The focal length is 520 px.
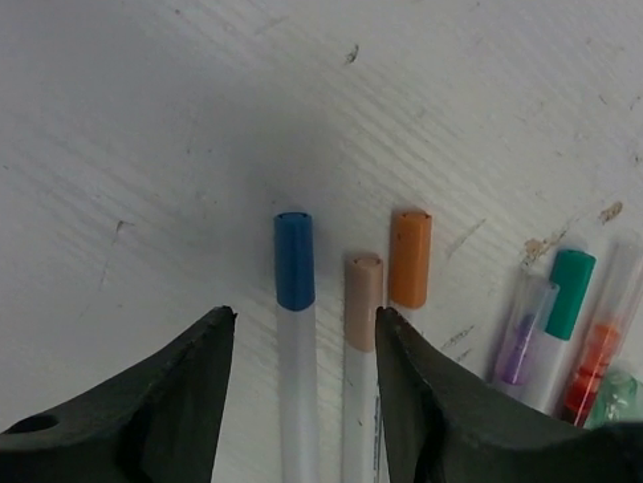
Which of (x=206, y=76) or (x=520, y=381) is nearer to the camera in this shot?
(x=206, y=76)

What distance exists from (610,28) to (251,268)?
0.140m

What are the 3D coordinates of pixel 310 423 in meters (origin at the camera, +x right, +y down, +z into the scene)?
(-0.004, 0.068, 0.193)

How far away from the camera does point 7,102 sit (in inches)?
6.04

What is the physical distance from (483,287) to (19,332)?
15.9 cm

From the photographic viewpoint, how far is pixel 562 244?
0.180 meters

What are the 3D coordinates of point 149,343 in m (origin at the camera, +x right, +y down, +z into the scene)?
(-0.059, 0.035, 0.179)

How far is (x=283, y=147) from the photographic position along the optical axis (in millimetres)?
163

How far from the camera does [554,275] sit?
181mm

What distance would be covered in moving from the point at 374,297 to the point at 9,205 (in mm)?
119

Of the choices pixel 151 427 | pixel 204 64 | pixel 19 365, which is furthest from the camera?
pixel 19 365

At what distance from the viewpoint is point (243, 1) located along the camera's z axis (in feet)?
0.492

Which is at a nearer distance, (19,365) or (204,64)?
(204,64)

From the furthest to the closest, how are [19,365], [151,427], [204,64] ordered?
[19,365]
[204,64]
[151,427]

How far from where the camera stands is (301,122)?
0.161m

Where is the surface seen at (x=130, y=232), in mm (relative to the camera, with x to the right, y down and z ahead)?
(-61, -3, 167)

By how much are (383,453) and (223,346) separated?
0.104m

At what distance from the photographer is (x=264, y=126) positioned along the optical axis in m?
0.161

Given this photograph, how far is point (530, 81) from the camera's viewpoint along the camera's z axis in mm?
163

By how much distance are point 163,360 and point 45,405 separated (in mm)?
107

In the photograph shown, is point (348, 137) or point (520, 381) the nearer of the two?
point (348, 137)

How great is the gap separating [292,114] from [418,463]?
11.3cm

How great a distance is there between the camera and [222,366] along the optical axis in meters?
0.121
